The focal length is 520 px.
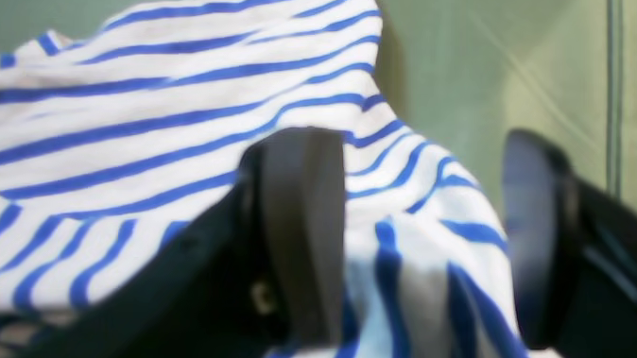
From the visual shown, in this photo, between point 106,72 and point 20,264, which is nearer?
point 20,264

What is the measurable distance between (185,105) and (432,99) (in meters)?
0.109

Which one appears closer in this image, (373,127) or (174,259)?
(174,259)

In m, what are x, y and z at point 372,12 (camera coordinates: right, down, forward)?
(0.027, -0.079, 0.250)

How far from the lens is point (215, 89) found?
0.806ft

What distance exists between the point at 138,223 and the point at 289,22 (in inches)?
4.57

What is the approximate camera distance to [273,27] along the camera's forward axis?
26.0 centimetres

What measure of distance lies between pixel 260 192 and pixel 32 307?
0.141 meters

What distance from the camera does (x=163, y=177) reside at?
23.2cm

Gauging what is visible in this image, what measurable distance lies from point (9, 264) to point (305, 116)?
120mm

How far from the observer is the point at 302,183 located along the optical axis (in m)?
0.090

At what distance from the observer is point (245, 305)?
3.55 inches

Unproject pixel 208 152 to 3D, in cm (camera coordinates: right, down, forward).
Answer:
(-4.4, -1.1, 23.3)

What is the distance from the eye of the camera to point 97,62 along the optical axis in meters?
0.260

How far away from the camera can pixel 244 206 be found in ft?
0.302

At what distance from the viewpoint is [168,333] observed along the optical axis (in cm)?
7.2

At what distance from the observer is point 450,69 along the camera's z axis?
24.0 cm

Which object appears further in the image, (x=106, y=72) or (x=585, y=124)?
(x=106, y=72)

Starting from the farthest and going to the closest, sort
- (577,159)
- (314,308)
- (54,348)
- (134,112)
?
1. (134,112)
2. (577,159)
3. (314,308)
4. (54,348)

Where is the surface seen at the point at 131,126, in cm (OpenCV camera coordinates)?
(-7.8, -2.2, 24.5)

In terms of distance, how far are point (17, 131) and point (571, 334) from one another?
24.3cm

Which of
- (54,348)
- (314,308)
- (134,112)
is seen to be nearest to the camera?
(54,348)

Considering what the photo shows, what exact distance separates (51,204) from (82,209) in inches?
0.56
